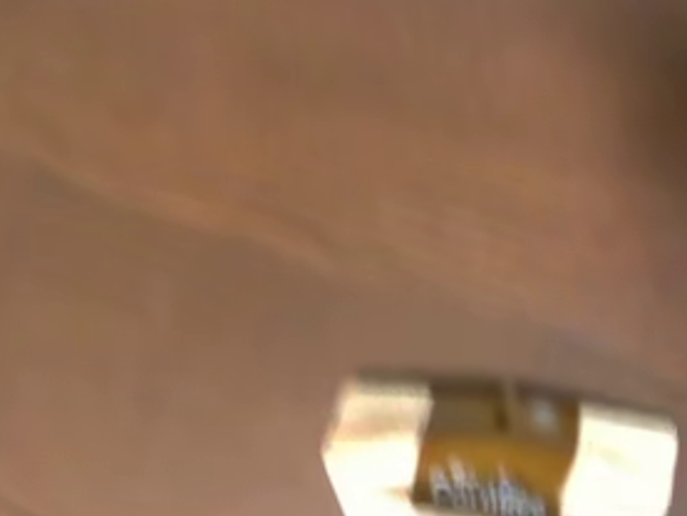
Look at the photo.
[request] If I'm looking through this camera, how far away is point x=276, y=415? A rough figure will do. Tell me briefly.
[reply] Point x=276, y=415 lies at roughly 418 mm from the camera.
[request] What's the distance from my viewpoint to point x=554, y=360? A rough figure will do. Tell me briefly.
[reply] The z-distance from the camera to point x=554, y=360 is 381 mm.
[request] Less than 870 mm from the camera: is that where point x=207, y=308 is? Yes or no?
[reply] Yes
